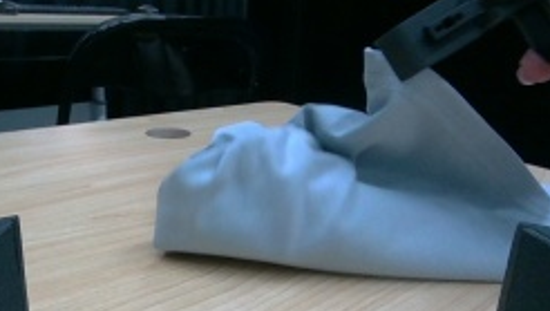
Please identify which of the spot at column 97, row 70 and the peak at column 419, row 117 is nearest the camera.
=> peak at column 419, row 117
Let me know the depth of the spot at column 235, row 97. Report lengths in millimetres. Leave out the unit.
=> 1015
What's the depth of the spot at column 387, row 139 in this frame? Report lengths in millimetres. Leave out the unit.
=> 283
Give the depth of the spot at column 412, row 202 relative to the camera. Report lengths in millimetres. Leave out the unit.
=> 276
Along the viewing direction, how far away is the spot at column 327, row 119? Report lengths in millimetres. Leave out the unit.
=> 306
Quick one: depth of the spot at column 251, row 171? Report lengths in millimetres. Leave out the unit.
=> 266
